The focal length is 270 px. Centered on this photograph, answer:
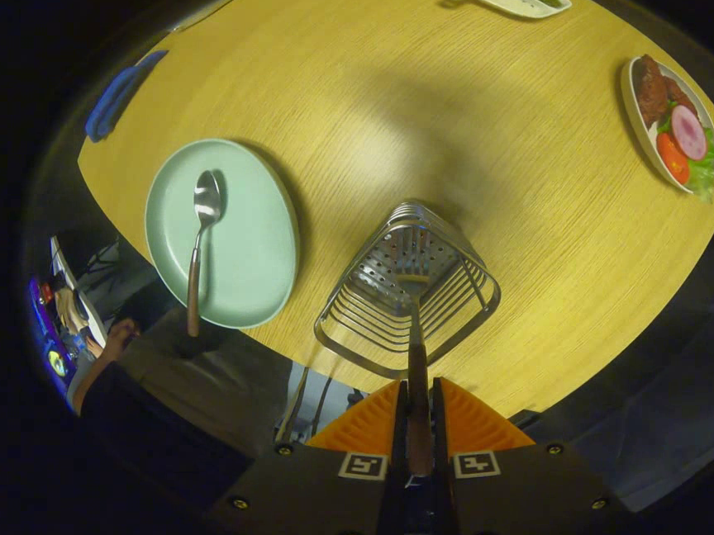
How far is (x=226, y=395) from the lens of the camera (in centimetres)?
39.1

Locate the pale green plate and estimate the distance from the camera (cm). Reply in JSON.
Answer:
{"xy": [256, 243], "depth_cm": 25.7}

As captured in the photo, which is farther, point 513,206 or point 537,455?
point 513,206

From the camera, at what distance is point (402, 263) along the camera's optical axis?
0.23 metres

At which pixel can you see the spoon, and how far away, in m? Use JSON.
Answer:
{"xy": [200, 234], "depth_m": 0.253}

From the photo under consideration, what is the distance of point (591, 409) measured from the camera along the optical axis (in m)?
0.31

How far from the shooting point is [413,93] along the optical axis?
174 mm

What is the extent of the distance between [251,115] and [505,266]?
0.30m

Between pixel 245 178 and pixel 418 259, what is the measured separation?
0.18 metres

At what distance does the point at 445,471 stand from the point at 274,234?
9.47 inches

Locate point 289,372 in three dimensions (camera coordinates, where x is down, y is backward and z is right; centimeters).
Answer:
(28.1, -59.3, -17.4)

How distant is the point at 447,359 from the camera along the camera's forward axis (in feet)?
0.95

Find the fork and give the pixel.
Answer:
(416, 357)

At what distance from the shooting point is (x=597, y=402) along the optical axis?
0.967ft

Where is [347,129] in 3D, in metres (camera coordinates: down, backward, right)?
(-0.132, -0.202, -0.015)

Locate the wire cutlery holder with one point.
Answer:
(377, 282)

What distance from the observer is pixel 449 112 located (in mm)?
175

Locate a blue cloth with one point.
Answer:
[112, 99]

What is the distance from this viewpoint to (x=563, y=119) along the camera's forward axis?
0.479 ft

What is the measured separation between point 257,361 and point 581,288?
58.1 cm

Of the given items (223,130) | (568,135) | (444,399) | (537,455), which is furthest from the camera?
(223,130)

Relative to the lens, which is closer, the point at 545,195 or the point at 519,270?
the point at 545,195
